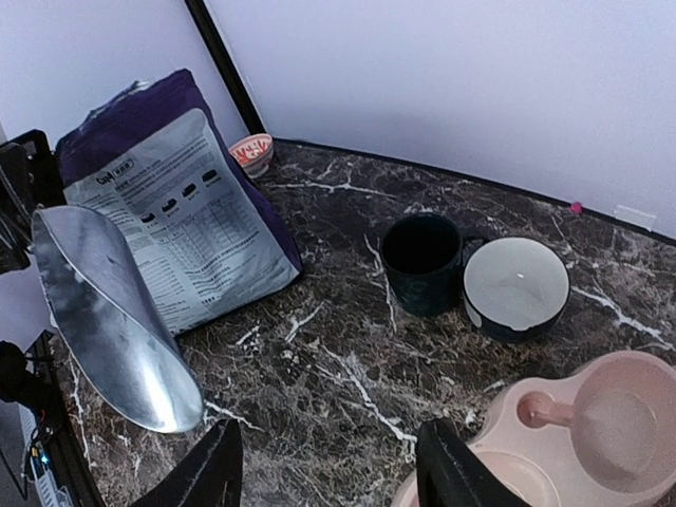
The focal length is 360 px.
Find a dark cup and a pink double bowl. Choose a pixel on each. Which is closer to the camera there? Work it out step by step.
Dark cup: at (424, 245), depth ≈ 41.5 cm
Pink double bowl: at (585, 438), depth ≈ 24.2 cm
Compare the depths: 24.2 < 41.5
Closer: pink double bowl
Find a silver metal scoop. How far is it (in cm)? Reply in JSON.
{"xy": [116, 335], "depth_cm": 11.9}
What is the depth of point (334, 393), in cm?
37.4
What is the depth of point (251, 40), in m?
0.67
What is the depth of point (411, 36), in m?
0.45
